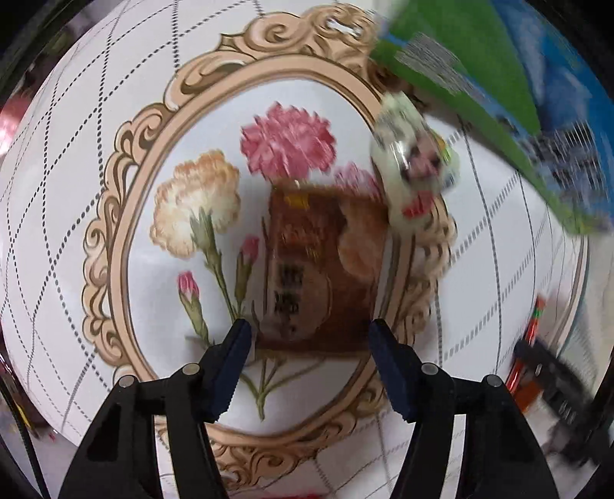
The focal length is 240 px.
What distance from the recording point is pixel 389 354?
0.265 ft

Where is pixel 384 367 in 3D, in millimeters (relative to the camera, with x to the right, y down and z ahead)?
(30, 42, 82)

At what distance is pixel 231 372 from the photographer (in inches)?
2.94

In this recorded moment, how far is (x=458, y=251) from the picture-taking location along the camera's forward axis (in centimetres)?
10.6

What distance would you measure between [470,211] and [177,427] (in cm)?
15.4

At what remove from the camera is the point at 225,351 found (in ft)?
0.261

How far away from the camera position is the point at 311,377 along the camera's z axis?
4.52 inches

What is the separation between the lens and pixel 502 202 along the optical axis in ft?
0.354

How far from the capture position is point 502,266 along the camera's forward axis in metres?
0.110

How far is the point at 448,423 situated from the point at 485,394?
2.5 cm

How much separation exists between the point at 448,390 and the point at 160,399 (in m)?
0.088

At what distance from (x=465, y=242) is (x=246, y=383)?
0.454 feet

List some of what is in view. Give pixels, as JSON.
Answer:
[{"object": "brown packet", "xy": [322, 269]}]

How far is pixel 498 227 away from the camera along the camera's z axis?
0.355 feet

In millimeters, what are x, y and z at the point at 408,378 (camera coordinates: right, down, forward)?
(33, 38, 64)
